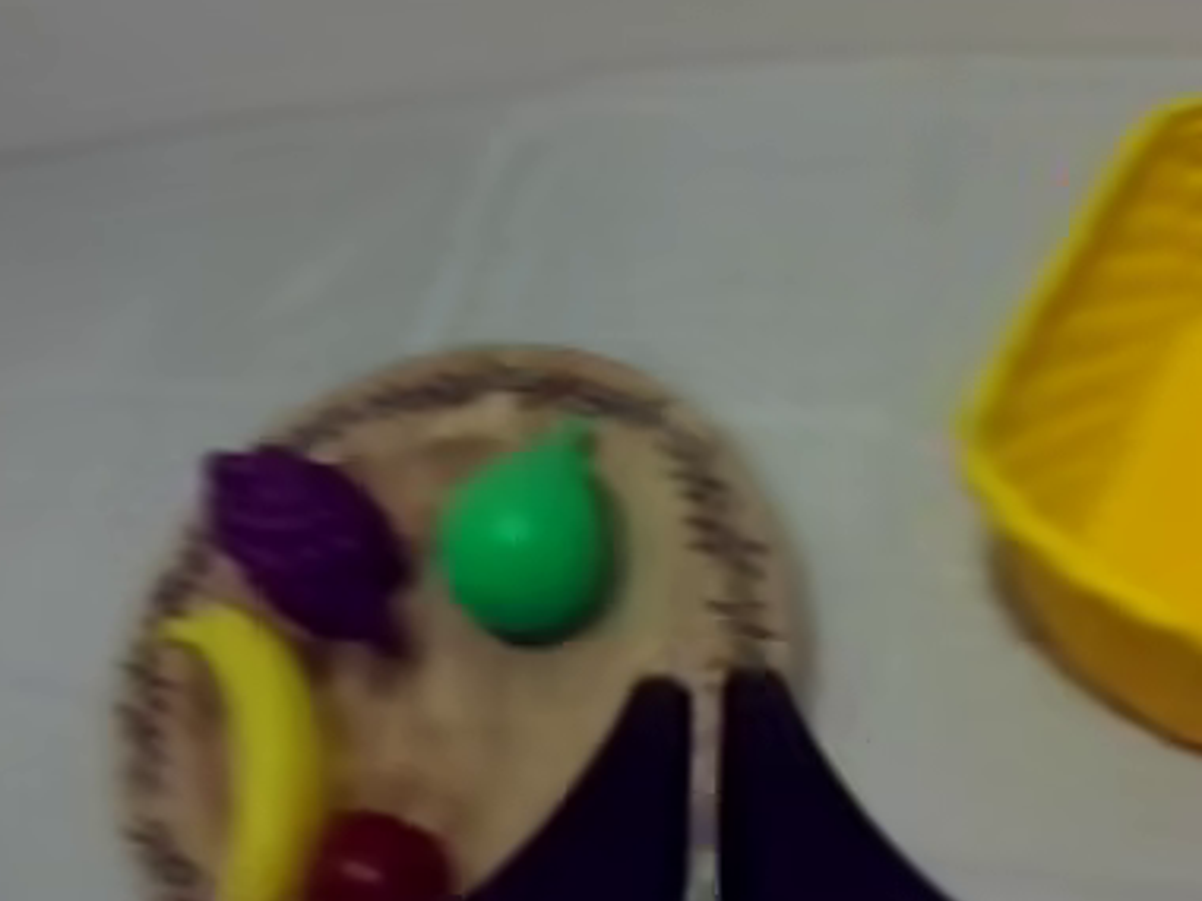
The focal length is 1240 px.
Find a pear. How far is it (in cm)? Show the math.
Position in the image: (520, 545)
Edges: (490, 460), (586, 628)
Size in pixels = sqrt((586 - 490)**2 + (628 - 460)**2) = 193 px
True size ~ 7.0 cm
Depth = focal length * true size / size in pixels = 1240 * 7.0 / 193 = 45.0 cm
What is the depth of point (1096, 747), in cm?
39.8
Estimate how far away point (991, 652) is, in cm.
42.6
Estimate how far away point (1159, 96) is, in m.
0.567
